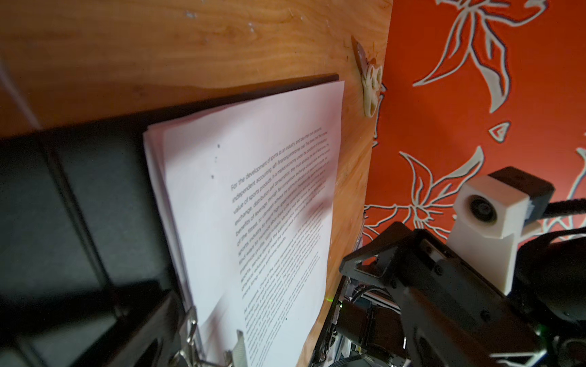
(1) Can you tell how far point (286,330) is from the camera?
1. 14.6 centimeters 2. 5.0 centimeters 3. 8.6 centimeters 4. 24.7 centimeters
Solution: 4
(2) Which of point (17,164) and point (339,171) is at the greater distance from the camera?
1. point (339,171) 2. point (17,164)
Solution: 1
(3) Say the depth of point (81,199).
1. 24.6 centimeters 2. 5.9 centimeters 3. 12.1 centimeters
Solution: 2
(4) closer one? point (212,345) / point (513,21)
1. point (212,345) 2. point (513,21)
Solution: 1
(5) What's the depth of point (291,243) in this frame?
1. 32.2 centimeters 2. 20.7 centimeters 3. 50.1 centimeters 4. 78.1 centimeters
Solution: 2
(6) How much distance lies between point (81,199) and point (212,345), point to point?
1. 4.7 centimeters 2. 10.2 centimeters
Solution: 2
